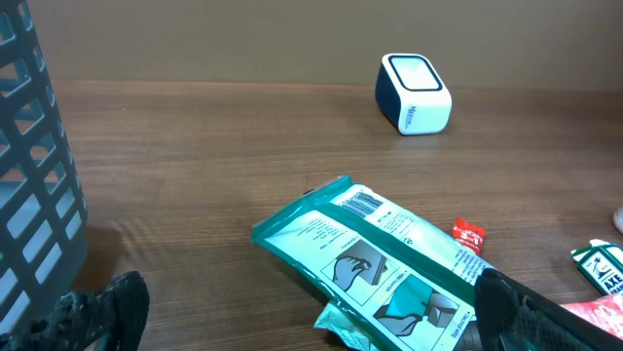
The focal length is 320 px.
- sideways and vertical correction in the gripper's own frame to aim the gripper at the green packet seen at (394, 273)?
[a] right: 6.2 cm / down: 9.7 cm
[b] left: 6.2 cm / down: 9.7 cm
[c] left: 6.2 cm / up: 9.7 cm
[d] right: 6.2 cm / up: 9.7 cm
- a
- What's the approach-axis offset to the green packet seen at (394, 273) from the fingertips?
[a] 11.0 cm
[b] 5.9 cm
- a
